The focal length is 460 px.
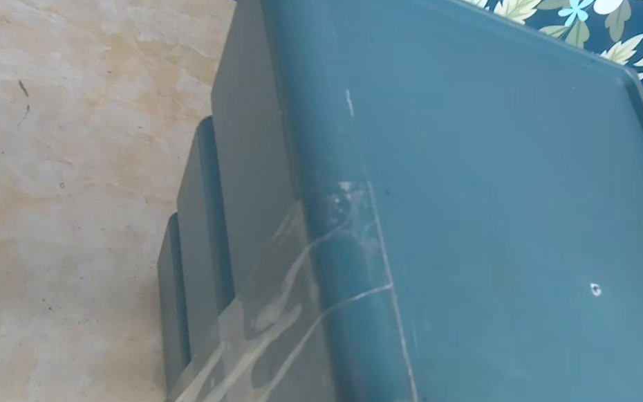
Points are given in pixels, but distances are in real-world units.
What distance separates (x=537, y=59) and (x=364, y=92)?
0.313 ft

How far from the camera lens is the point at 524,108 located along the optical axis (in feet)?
0.531

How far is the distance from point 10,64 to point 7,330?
0.529 feet

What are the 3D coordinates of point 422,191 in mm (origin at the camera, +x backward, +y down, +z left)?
(-122, -2, -27)

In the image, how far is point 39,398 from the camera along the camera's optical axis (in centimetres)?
26.0

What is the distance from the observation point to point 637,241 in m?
0.161

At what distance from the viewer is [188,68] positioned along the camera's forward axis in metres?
0.400

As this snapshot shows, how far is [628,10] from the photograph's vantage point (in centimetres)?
48.2

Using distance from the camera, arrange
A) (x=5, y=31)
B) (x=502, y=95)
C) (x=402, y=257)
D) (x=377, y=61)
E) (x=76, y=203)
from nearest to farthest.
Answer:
(x=402, y=257) < (x=377, y=61) < (x=502, y=95) < (x=76, y=203) < (x=5, y=31)

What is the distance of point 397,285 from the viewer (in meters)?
0.104

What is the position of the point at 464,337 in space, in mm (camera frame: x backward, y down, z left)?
(-105, 31, -34)

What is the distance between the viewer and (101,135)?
34.3cm

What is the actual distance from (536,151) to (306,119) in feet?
0.283

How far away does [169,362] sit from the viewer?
0.254 m

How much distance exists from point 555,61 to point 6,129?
1.013 ft

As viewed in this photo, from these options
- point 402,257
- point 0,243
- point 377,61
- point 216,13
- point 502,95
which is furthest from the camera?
point 216,13

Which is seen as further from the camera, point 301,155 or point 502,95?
point 502,95

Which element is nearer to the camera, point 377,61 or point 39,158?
point 377,61

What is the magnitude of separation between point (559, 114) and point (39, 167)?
11.55 inches

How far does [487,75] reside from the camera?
0.524ft

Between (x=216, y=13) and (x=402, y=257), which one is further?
(x=216, y=13)

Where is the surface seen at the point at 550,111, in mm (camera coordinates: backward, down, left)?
(-170, -33, -89)

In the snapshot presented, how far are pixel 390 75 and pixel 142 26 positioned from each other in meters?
0.316
